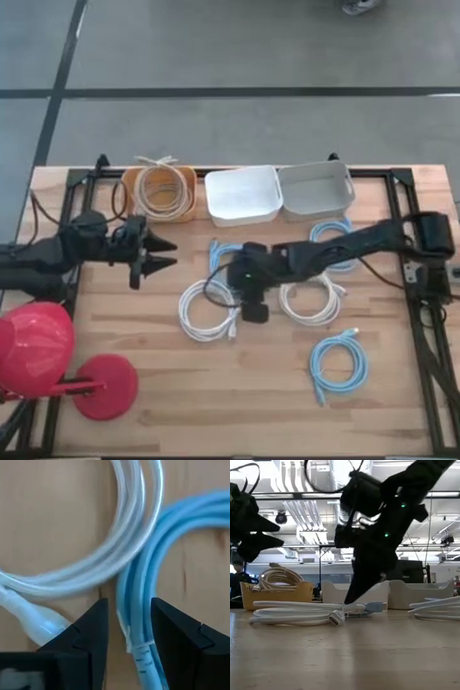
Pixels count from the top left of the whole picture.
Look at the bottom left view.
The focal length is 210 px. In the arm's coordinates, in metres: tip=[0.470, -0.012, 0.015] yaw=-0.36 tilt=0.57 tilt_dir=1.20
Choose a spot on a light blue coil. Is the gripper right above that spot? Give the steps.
Light blue coil: at (218, 556)
Spot straight below the gripper: (132, 610)
Error right in the image ~ 0.061 m
Error up in the image ~ 0.038 m
Image right, in the arm's axes = (cos(yaw), sin(yaw)) = (cos(-0.36), sin(-0.36)) = (0.936, -0.352)
Image up, in the arm's axes = (-sin(yaw), cos(yaw)) = (0.352, 0.936)
Move = error right * image right + error up * image up = 0.061 * (0.936, -0.352) + 0.038 * (0.352, 0.936) = (0.070, 0.014) m
Goal = tip + move = (0.470, -0.012) + (0.070, 0.014) = (0.540, 0.002) m
Distance to move = sqrt(0.070**2 + 0.014**2) = 0.071 m
Lined up (within 0.02 m)? 0.071 >= 0.02, so no
